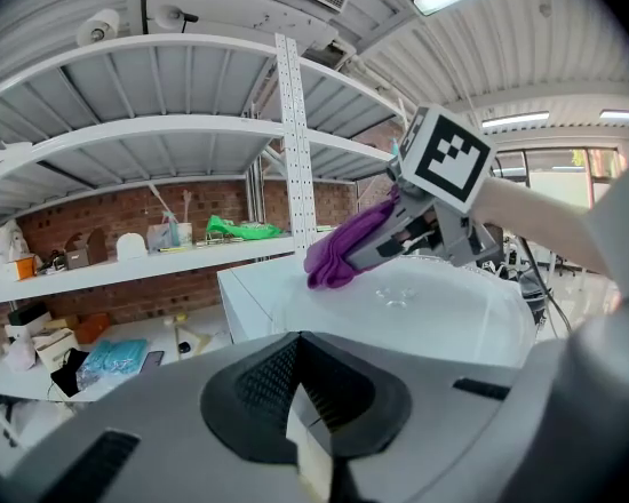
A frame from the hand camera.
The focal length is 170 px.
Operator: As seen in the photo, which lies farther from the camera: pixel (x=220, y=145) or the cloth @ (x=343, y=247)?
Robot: Pixel (x=220, y=145)
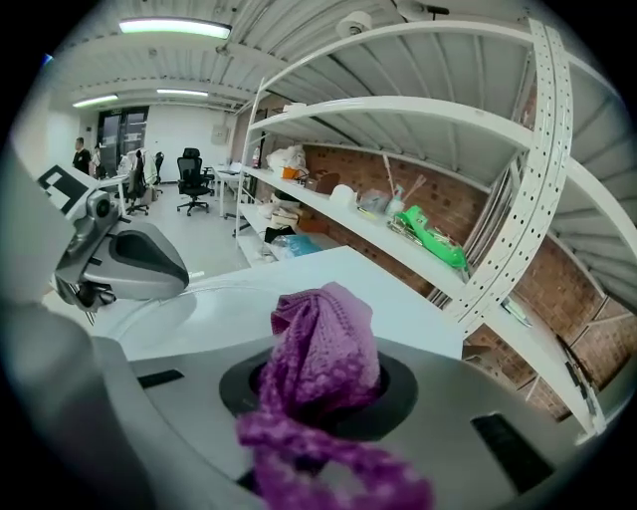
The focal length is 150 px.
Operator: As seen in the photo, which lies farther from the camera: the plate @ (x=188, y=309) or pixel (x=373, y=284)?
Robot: Pixel (x=373, y=284)
